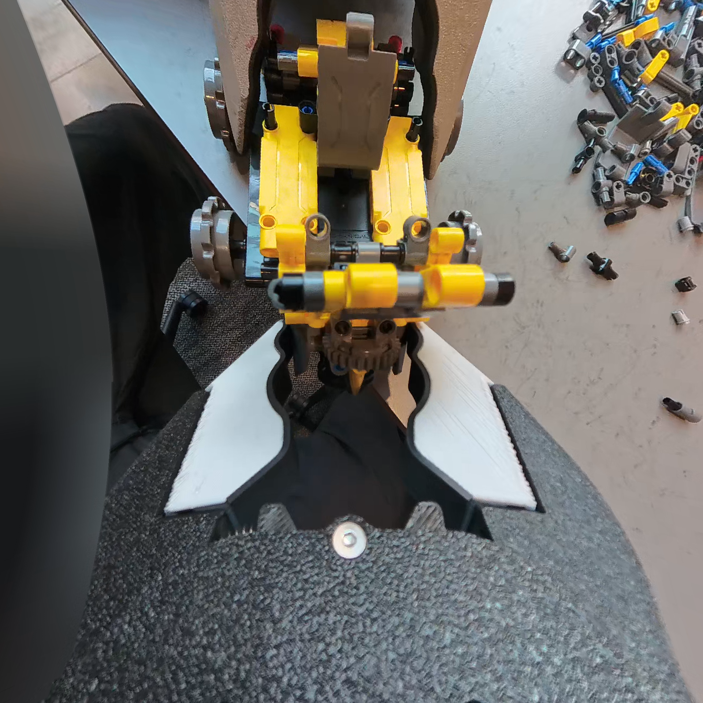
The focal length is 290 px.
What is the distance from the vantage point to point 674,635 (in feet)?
0.64

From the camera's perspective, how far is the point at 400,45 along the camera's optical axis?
0.15 metres

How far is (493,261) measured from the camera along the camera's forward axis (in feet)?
0.62

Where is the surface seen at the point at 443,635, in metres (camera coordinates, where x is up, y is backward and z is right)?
(-0.040, -0.041, 0.013)

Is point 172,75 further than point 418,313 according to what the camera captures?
Yes

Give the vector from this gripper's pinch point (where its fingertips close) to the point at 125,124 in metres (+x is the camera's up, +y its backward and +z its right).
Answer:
(0.216, -0.146, -0.228)

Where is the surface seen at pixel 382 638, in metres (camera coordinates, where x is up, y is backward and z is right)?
(-0.040, -0.041, 0.004)

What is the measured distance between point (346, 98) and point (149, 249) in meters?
0.32

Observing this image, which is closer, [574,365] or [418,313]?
[418,313]

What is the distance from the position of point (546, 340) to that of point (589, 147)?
128 mm

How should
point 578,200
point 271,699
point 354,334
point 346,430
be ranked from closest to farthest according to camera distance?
point 271,699 → point 354,334 → point 578,200 → point 346,430

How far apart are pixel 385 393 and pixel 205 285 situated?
0.79 m

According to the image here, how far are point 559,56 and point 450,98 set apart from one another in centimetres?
14.4

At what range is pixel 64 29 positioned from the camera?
0.78m

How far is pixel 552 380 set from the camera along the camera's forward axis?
19.1 centimetres

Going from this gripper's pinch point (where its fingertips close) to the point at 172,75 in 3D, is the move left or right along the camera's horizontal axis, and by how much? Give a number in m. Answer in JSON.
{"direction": "left", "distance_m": 0.102}

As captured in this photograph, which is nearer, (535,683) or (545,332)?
(535,683)

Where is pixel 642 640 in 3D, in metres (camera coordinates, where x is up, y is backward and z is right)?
(-0.043, -0.044, 0.043)

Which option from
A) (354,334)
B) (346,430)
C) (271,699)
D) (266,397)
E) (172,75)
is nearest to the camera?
(271,699)

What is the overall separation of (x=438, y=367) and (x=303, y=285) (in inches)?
2.20

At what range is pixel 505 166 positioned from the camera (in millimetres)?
192

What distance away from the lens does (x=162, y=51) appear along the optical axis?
6.59 inches

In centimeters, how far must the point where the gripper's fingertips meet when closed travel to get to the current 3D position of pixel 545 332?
13.2

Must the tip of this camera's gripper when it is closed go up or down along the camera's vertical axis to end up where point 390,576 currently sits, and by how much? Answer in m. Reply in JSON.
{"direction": "down", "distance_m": 0.050}

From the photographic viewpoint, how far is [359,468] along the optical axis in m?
0.36

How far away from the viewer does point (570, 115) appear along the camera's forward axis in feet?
0.65

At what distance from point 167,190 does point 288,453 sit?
1.249 feet
